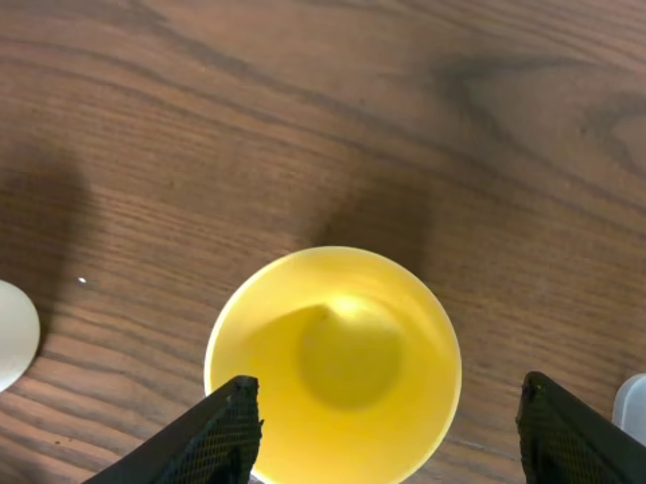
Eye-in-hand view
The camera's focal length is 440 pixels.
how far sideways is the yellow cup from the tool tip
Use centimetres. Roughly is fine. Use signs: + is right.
-2

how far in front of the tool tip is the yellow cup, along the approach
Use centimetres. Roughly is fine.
10

